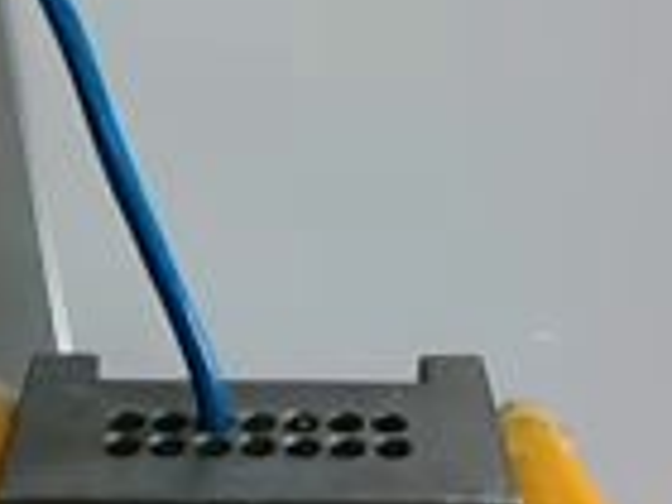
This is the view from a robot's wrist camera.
**Estimate how far from the lens the spot at pixel column 31, row 55 is. Roughly is fine.**
309 mm

**Report the depth value at the spot at pixel column 204, row 55. Roughly is fine.**
324 mm

**please estimate depth for the spot at pixel column 333, row 252
Roughly is fine.**
336 mm

**Tell me the distance between the camera and the spot at pixel column 7, row 309. Roughly is fine.**
307 mm

**what depth is the spot at pixel column 280, row 304 at
Roughly is fine.**
333 mm

**depth from camera for the spot at pixel column 290, row 74
Roughly is fine.**
331 mm

**Checking: how far is the spot at pixel column 352, row 300 from my camera right now? Roughly is fine.**
339 mm

